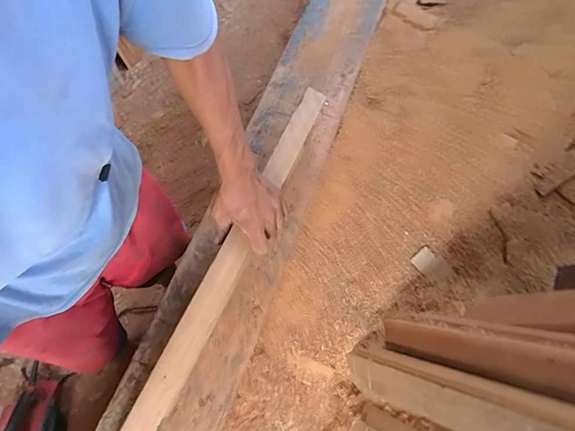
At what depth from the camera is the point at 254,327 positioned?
60.6 centimetres

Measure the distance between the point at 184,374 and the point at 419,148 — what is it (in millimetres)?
637

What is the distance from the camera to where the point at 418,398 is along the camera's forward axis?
0.612 metres

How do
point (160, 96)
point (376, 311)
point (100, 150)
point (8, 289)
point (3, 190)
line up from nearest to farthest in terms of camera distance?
point (3, 190), point (100, 150), point (8, 289), point (376, 311), point (160, 96)

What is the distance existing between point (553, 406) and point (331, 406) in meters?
0.411

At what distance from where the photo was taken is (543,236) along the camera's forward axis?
0.767m

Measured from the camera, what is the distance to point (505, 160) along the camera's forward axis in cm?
78.3

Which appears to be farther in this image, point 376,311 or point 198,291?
point 376,311

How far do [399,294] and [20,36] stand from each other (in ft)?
2.441

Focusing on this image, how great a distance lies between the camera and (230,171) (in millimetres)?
516

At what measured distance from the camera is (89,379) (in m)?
1.034

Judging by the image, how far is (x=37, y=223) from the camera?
0.318 metres

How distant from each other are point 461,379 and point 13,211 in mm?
615

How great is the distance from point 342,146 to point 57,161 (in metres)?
0.584

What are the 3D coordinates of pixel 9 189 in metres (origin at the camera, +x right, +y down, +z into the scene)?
(-0.216, -0.020, 0.274)

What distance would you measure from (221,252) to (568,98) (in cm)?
78.6

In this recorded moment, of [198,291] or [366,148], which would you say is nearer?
[198,291]

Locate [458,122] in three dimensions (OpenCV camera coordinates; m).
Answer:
(0.354, -0.192, 0.797)

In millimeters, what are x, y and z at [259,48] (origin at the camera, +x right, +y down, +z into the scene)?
(-124, -724, 1622)

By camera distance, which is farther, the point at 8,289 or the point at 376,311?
the point at 376,311

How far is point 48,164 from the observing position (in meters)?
0.297

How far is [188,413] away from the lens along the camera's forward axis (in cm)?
54.1

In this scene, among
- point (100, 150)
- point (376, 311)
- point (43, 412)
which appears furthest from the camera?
point (43, 412)
